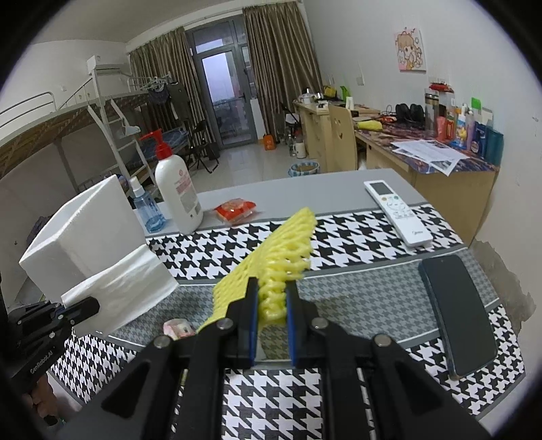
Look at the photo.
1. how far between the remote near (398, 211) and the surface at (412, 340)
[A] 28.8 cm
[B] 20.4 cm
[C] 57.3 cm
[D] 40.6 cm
[B]
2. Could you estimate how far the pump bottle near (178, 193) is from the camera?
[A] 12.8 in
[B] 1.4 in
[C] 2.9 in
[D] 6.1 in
[A]
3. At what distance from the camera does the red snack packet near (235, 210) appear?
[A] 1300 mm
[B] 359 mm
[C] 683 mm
[B]
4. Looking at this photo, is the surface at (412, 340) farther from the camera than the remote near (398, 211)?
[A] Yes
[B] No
[B]
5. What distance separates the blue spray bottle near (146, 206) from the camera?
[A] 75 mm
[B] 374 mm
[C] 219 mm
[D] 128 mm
[B]
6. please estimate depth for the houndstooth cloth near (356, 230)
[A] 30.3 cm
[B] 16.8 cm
[A]
